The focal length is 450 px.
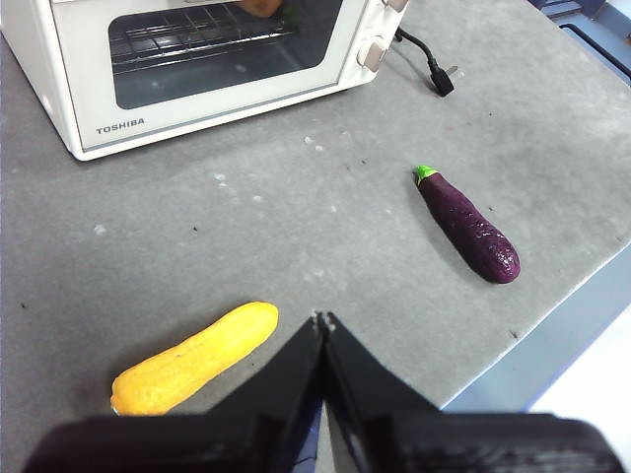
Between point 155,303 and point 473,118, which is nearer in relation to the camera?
point 155,303

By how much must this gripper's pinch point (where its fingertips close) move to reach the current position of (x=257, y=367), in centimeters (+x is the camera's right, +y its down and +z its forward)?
(-5.4, 7.6, 24.2)

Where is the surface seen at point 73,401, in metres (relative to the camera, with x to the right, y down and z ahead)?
(-0.176, 0.116, 0.317)

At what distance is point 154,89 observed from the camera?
382 mm

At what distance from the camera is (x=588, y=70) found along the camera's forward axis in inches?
32.04

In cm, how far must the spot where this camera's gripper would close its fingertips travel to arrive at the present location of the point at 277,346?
26.6

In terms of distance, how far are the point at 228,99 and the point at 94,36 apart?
0.15 meters

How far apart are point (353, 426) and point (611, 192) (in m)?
0.69

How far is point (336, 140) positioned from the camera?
535 mm

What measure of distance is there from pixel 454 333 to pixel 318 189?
0.663ft

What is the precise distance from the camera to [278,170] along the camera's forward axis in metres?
0.48

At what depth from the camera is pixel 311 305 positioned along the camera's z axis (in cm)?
40.8

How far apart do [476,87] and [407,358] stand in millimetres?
464

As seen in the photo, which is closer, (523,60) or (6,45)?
(6,45)

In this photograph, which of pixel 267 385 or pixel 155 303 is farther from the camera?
pixel 155 303

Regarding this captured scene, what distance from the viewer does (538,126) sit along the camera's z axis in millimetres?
668

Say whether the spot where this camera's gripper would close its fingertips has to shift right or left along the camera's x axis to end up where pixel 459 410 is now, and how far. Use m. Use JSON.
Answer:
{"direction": "right", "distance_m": 0.119}

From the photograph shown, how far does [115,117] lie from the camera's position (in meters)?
0.38

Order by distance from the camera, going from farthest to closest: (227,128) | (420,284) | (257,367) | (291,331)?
(227,128)
(420,284)
(291,331)
(257,367)

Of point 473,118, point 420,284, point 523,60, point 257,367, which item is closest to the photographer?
point 257,367

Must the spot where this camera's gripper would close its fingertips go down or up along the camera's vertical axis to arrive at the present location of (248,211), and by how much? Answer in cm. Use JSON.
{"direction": "up", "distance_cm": 5.5}

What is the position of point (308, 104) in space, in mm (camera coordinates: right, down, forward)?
(-18, -164, 556)

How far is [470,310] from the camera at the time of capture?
17.81 inches

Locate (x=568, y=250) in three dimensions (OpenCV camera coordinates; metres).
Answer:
(0.295, 0.016, 0.540)

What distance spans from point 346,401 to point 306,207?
39.0 cm

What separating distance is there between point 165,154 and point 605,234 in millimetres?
542

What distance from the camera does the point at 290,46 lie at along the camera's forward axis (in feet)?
1.47
